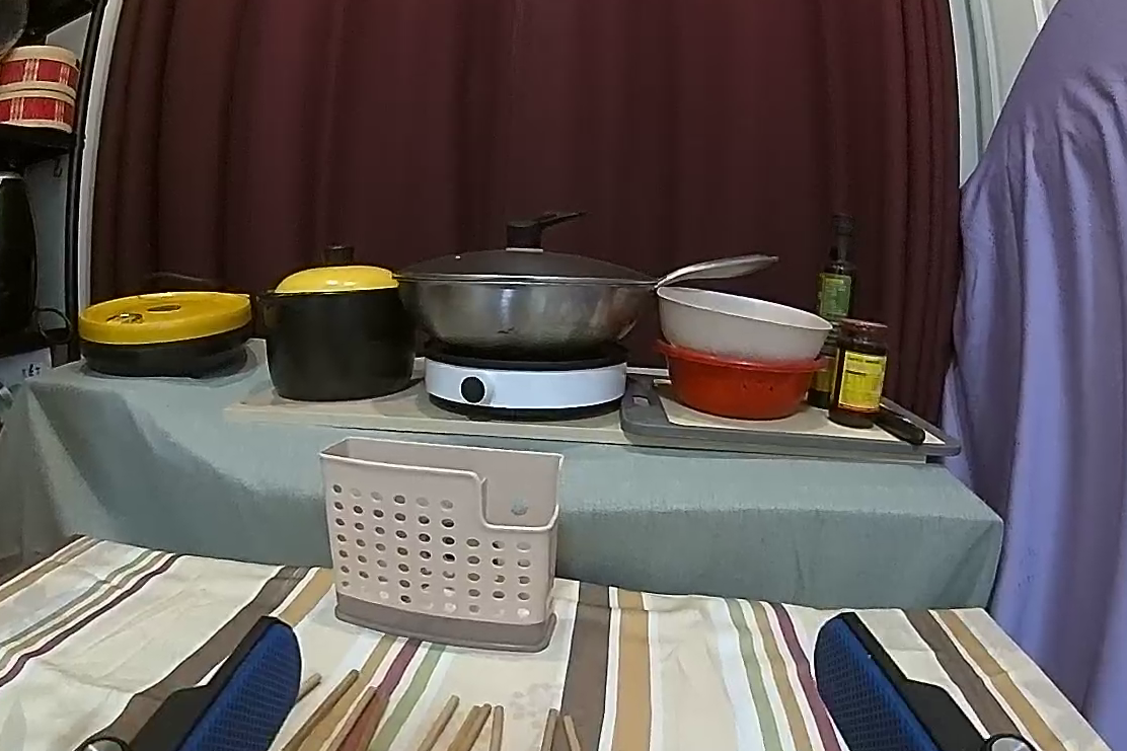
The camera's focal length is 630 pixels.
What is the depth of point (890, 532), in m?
0.573
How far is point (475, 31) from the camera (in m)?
0.975
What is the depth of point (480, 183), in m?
1.072
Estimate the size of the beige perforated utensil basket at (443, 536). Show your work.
Physical size: about 15.8 cm
Edge pixels: (429, 639), (444, 444)
Size in the image = sqrt((444 - 429)^2 + (639 - 444)^2) = 196 px
